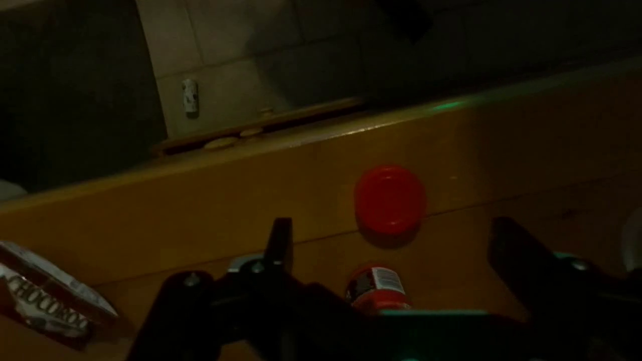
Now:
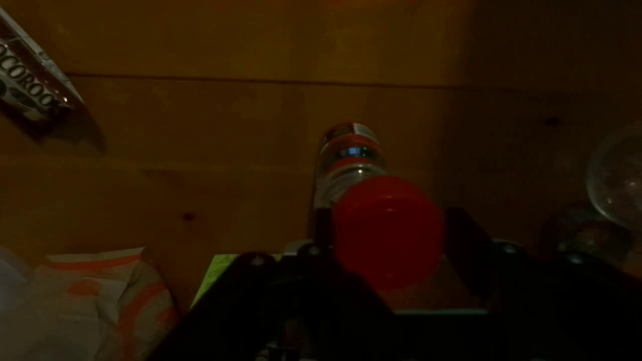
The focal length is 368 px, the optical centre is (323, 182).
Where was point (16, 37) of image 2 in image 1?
[49, 278]
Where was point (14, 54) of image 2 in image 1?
[48, 294]
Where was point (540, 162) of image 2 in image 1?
[570, 253]
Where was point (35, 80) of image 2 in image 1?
[70, 310]
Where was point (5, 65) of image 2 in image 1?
[42, 305]
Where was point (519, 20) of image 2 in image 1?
[504, 136]
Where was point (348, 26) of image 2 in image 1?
[343, 182]
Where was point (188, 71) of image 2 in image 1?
[205, 256]
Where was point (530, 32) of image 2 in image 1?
[518, 143]
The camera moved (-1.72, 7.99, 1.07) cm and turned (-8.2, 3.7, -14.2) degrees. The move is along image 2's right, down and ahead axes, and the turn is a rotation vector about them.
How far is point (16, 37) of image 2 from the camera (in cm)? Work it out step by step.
In image 1: (49, 278)
Lens distortion: small
Without the rotation = (49, 278) rotated by (8.2, -3.7, 14.2) degrees = (5, 152)
Parallax in y = 152 - 37 = 115 px
Pixels from centre = 152 - 182 = -30 px
Depth = (focal length * move down - pixels from centre * move ahead) / parallax = (368 * 7.99 - (-30) * 1.07) / 115 = (2940.32 - (-32.1)) / 115 = 2972.42 / 115 = 25.8 cm
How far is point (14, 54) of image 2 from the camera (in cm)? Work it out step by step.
In image 1: (48, 294)
Lens distortion: small
Without the rotation = (48, 294) rotated by (8.2, -3.7, 14.2) degrees = (2, 168)
Parallax in y = 168 - 54 = 114 px
Pixels from centre = 168 - 182 = -14 px
Depth = (focal length * move down - pixels from centre * move ahead) / parallax = (368 * 7.99 - (-14) * 1.07) / 114 = (2940.32 - (-14.98)) / 114 = 2955.3 / 114 = 25.9 cm
